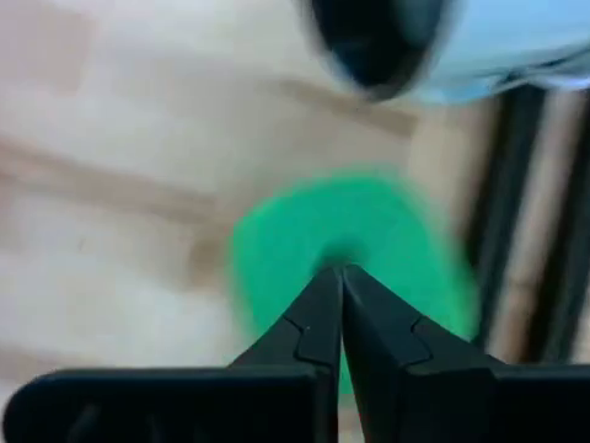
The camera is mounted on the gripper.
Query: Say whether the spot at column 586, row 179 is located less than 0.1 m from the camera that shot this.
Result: Nope.
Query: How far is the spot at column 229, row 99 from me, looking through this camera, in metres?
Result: 0.22 m.
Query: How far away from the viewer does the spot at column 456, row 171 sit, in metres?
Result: 0.23 m.
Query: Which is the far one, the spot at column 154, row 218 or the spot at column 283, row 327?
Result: The spot at column 154, row 218.
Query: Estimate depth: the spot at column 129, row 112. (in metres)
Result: 0.21 m.
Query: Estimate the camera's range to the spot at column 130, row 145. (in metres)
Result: 0.22 m.
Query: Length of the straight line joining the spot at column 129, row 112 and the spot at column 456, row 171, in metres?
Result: 0.19 m.
